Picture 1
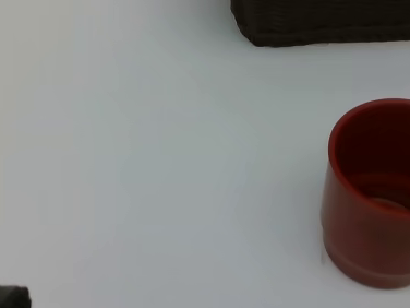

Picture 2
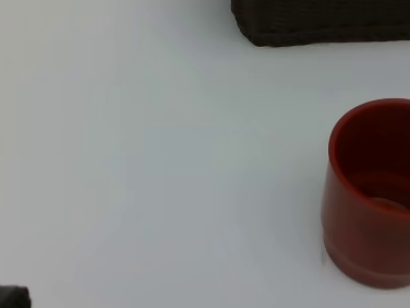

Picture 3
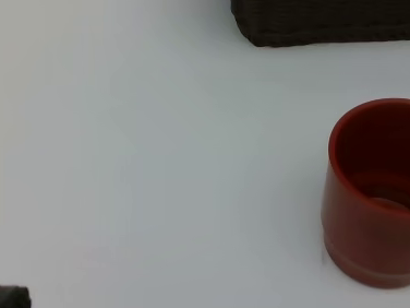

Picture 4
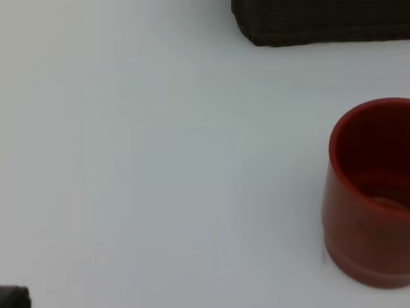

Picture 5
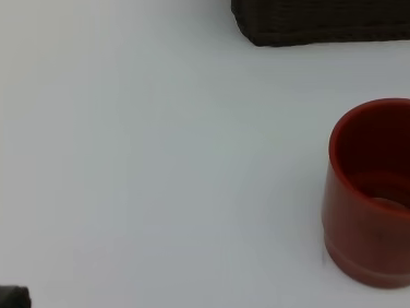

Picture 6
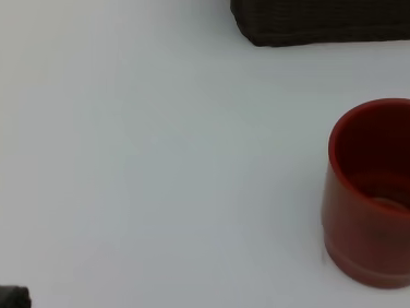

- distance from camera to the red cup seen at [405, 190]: 0.439 meters
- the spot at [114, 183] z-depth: 0.467 meters
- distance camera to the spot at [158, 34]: 0.567 meters
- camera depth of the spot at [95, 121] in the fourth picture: 0.503 meters
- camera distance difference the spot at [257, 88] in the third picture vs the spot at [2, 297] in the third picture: 0.415 meters
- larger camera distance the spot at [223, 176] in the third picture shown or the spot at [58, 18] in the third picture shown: the spot at [58, 18] in the third picture shown
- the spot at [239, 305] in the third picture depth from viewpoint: 0.411 meters
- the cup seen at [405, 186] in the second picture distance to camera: 0.438 meters
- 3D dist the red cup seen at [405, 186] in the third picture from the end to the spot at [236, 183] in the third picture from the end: 0.115 meters
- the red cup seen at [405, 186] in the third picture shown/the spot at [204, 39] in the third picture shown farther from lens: the spot at [204, 39] in the third picture shown
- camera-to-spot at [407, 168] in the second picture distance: 0.429 meters
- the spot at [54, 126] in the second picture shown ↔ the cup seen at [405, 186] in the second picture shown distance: 0.256 meters
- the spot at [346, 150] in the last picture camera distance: 0.402 meters
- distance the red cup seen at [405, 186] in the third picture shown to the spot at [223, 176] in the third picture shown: 0.124 meters
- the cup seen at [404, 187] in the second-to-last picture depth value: 0.439 meters
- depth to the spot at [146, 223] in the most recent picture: 0.447 meters
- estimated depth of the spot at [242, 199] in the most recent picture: 0.461 meters
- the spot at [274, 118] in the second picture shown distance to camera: 0.508 meters
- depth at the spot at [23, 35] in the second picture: 0.564 meters
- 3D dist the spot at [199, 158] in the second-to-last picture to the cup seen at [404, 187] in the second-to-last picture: 0.144 meters
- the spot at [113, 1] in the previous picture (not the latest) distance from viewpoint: 0.594 meters
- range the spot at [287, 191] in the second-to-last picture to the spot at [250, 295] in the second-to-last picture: 0.084 meters
